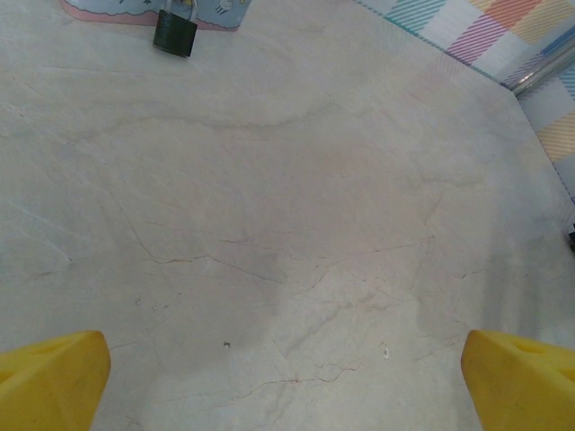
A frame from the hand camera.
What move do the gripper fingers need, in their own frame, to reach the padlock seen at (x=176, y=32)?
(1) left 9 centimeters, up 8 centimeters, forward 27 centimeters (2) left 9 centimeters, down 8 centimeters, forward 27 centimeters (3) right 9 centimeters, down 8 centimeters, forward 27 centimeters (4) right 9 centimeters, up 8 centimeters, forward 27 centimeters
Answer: (1) left 9 centimeters, up 8 centimeters, forward 27 centimeters
